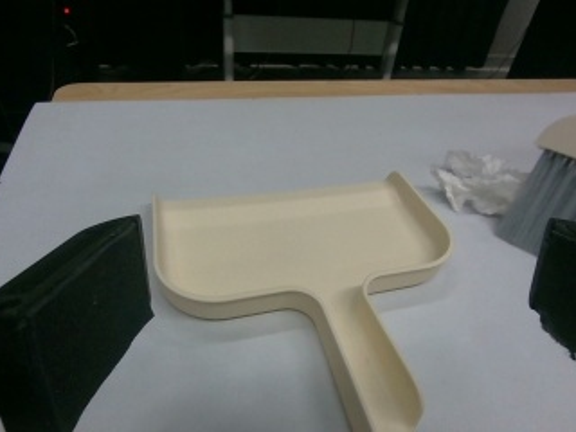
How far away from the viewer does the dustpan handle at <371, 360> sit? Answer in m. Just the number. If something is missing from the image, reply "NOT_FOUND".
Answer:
0.187
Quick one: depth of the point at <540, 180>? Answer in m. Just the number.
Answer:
0.253
